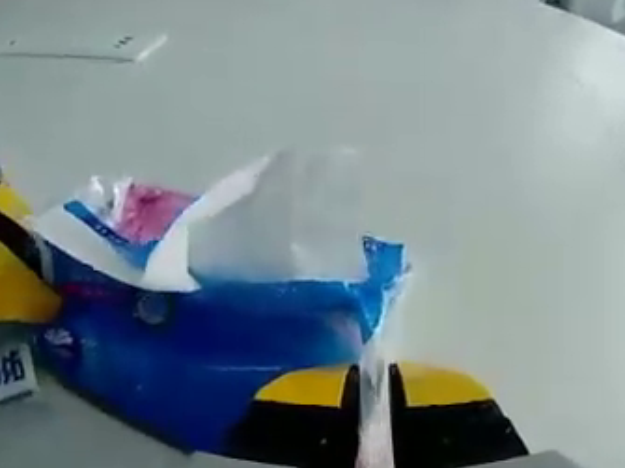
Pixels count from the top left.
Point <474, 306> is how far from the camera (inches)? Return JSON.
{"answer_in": 7.2}
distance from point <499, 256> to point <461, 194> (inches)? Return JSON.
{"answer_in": 2.0}
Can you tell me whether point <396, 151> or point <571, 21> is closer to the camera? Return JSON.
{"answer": "point <396, 151>"}
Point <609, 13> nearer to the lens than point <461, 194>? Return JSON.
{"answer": false}
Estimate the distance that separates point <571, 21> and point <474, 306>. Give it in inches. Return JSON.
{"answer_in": 32.6}
